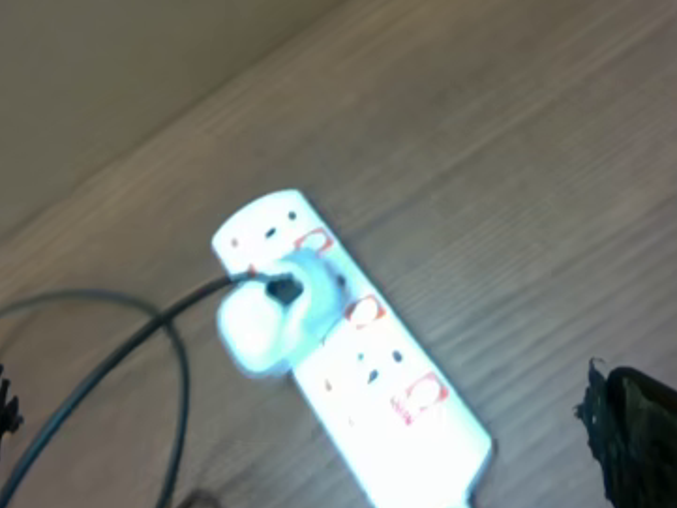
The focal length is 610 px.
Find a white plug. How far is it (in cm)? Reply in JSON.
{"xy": [280, 313], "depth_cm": 32.6}
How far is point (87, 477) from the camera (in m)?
0.383
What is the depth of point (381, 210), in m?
0.397
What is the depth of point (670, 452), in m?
0.078
